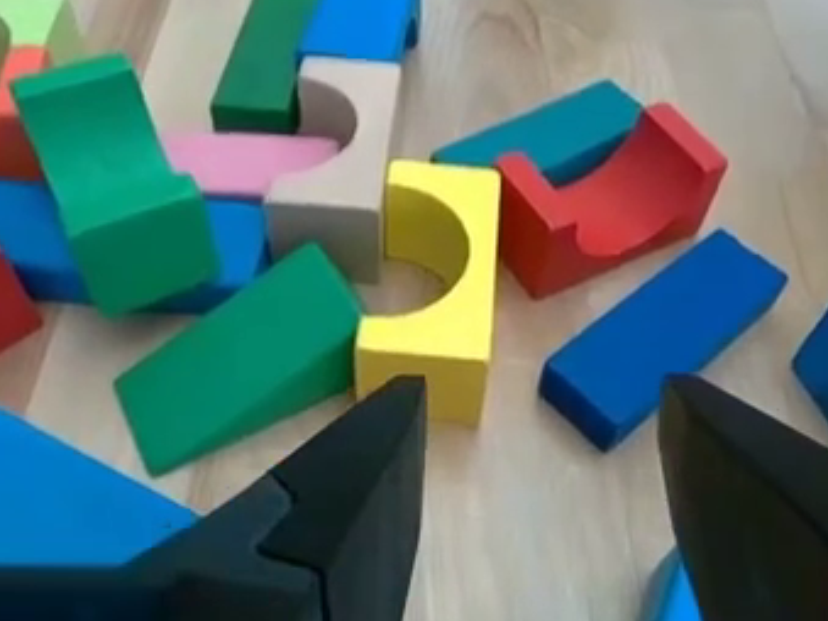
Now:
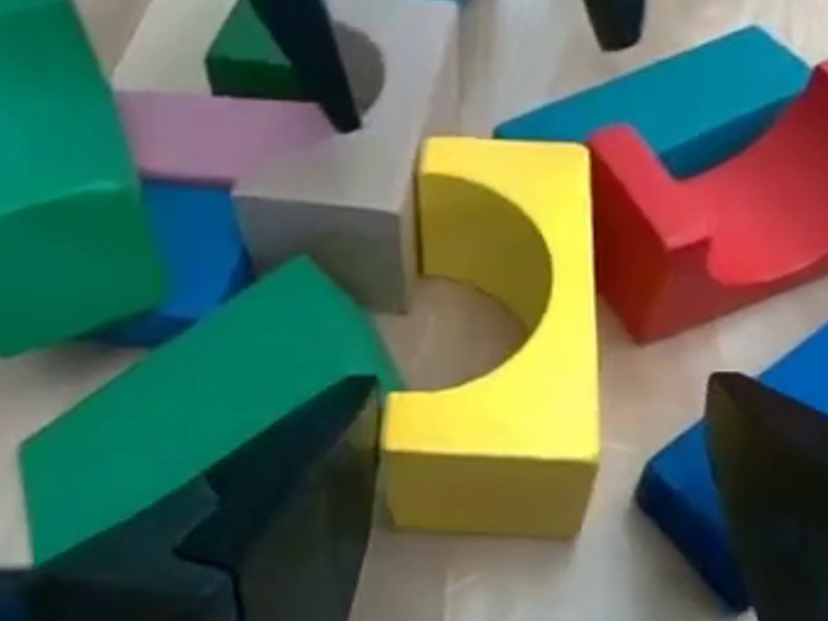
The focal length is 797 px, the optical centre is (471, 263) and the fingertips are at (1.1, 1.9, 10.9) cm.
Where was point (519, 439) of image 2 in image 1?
[444, 347]
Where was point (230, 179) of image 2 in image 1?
[260, 192]
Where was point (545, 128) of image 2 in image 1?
[467, 153]
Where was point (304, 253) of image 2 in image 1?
[312, 240]
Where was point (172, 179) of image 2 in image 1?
[217, 193]
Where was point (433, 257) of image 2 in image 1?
[393, 244]
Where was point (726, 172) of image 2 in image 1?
[587, 182]
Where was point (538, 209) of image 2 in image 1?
[464, 210]
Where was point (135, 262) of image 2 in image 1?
[205, 248]
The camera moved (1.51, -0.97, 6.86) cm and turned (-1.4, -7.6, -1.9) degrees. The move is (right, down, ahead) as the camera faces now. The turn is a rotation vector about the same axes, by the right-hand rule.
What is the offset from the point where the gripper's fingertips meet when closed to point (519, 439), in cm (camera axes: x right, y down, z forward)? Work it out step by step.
Same point in image 1: (444, 347)
Lens distortion: small
Without the rotation = (444, 347) rotated by (1.4, 7.6, 1.9) degrees = (547, 328)
Shift in y = 328 − 439 = -111 px
Pixels from centre = 328 − 263 = 65 px
Depth = (focal length × move down − pixels from centre × move ahead) / shift = (797 × (-0.97) − 65 × 6.86) / (-111) = (-773.09 − 445.9) / (-111) = -1218.99 / (-111) = 11.0 cm
Right of the camera = (x − centre x) × depth / focal length = (519 − 471) × 11.0 / 797 = 0.7 cm
Down from the camera = (y − centre y) × depth / focal length = (439 − 263) × 11.0 / 797 = 2.4 cm
Offset = (right, down, depth) − fingertips = (0.7, 2.4, 11.0) − (1.1, 1.9, 10.9) = (-0.4, 0.5, 0.1) cm
Is that point where the fingertips would close? yes
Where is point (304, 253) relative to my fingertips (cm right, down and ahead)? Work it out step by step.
Same point in image 1: (312, 240)
Lens distortion: small
Without the rotation = (312, 240) rotated by (1.4, 7.6, 1.9) degrees = (421, 218)
Shift in x = 421 − 304 = 117 px
Pixels from centre = 421 − 471 = -50 px
Depth = (focal length × move right − pixels from centre × move ahead) / shift = (797 × 1.51 − (-50) × 6.86) / 117 = (1203.47 − (-343)) / 117 = 1546.47 / 117 = 13.2 cm
Right of the camera = (x − centre x) × depth / focal length = (304 − 471) × 13.2 / 797 = -2.8 cm
Down from the camera = (y − centre y) × depth / focal length = (253 − 263) × 13.2 / 797 = -0.2 cm
Offset = (right, down, depth) − fingertips = (-2.8, -0.2, 13.2) − (1.1, 1.9, 10.9) = (-3.9, -2.1, 2.3) cm
Is that point where the fingertips would close? no
